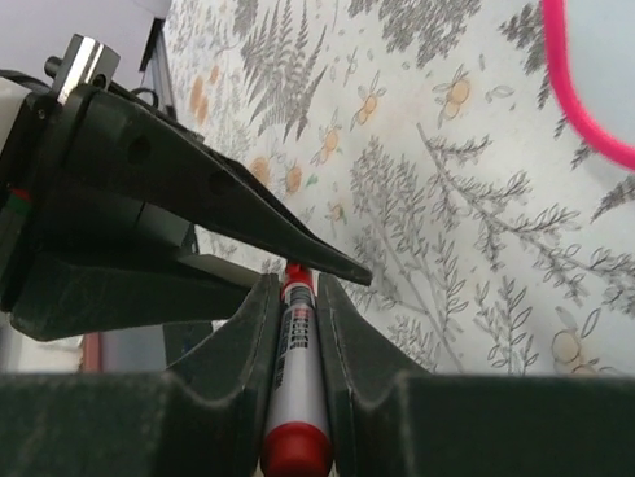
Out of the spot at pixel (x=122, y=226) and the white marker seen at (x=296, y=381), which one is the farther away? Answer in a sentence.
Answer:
The spot at pixel (x=122, y=226) is further away.
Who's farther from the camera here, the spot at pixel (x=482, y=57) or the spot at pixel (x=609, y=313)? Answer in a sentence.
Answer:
It's the spot at pixel (x=482, y=57).
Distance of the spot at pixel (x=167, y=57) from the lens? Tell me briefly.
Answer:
66.8 cm.
